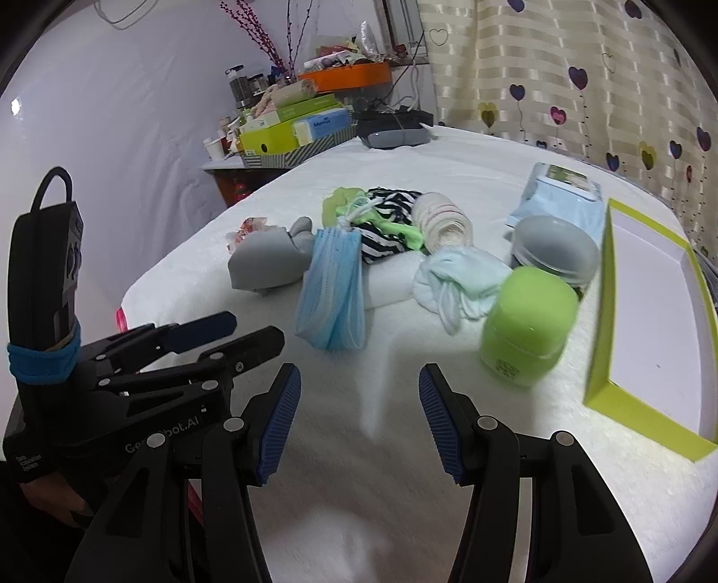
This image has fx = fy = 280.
Input: I need the length of the blue face mask. Round it.
Output: Tip to tip, the blue face mask measures about 9 cm.
Input: To pick up the blue face mask, how wide is it across? Round it.
Output: The blue face mask is approximately 4 cm in width.
Input: Which object has the greater depth, the green jar or the wipes pack?
Output: Between the green jar and the wipes pack, the greater distance from the camera belongs to the wipes pack.
Input: At what distance from the camera does the blue face mask appear? Round it.
Output: The distance from the camera to the blue face mask is 17 cm.
Input: How far is the grey cloth pouch from where the picture was taken? Round it.
Output: Looking through the camera, the grey cloth pouch is about 23 cm away.
Input: From this vantage point, how far off is the grey lidded tub? Round it.
Output: The z-distance from the camera to the grey lidded tub is 15 cm.
Input: Along the viewing direction, how far away is the striped sock roll? Round it.
Output: The striped sock roll lies at roughly 20 cm from the camera.
